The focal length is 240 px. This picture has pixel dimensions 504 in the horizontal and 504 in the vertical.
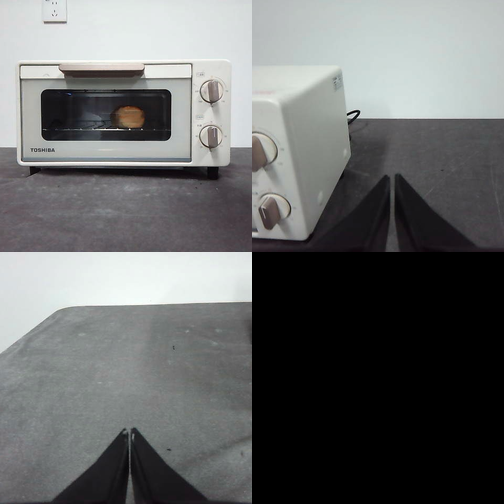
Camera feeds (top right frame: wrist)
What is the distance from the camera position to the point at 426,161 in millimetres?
509

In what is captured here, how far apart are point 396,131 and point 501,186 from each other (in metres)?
0.31

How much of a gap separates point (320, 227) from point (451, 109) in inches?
20.44

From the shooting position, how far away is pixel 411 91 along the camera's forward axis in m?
0.72

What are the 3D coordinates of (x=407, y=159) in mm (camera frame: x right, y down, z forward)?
(64, 73, 521)

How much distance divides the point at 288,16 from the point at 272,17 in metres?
0.05

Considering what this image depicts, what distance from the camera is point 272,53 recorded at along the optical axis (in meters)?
0.72

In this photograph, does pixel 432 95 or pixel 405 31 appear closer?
pixel 405 31

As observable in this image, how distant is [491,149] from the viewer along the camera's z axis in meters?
0.54

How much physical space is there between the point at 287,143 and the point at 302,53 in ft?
1.76

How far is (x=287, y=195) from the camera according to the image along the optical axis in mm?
273

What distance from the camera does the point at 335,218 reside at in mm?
367

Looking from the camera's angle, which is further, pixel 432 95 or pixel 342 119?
pixel 432 95

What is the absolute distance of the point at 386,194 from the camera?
0.10m

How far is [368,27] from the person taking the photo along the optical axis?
2.173 ft

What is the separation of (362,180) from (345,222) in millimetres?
383

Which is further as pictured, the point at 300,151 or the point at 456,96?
the point at 456,96

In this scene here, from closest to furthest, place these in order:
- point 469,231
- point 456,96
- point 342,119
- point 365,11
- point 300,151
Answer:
1. point 300,151
2. point 469,231
3. point 342,119
4. point 365,11
5. point 456,96

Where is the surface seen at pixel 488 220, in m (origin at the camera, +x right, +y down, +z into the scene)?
(0.163, 0.139, 0.345)

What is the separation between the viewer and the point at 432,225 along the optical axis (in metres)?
0.07

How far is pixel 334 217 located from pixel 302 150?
0.15 m

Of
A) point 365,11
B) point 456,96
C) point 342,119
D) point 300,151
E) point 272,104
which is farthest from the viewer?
point 456,96

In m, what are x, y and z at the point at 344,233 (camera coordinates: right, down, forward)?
(-0.010, 0.032, 0.073)
